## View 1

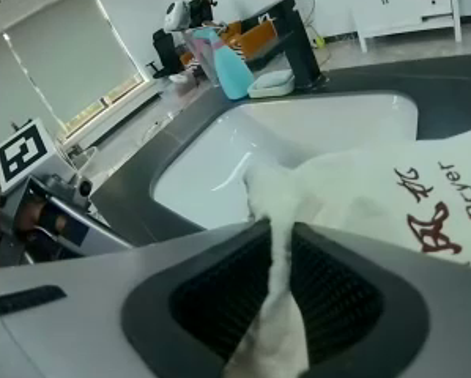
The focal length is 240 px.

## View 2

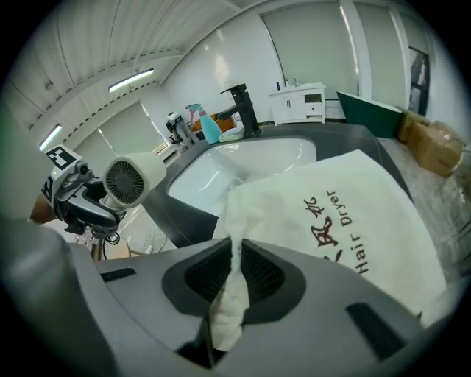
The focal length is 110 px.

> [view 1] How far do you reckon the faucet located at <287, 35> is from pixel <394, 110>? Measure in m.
0.224m.
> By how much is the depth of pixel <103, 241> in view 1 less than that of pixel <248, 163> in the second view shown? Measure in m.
0.212m.
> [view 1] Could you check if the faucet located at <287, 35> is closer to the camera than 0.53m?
Yes.
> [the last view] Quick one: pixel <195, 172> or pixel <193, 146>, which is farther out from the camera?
Pixel <193, 146>.
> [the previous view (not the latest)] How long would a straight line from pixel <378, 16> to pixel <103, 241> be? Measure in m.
2.428m.
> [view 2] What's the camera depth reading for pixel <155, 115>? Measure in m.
3.236m.
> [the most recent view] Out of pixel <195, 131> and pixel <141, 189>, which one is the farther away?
Pixel <195, 131>.
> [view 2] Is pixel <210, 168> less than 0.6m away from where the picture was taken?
Yes.
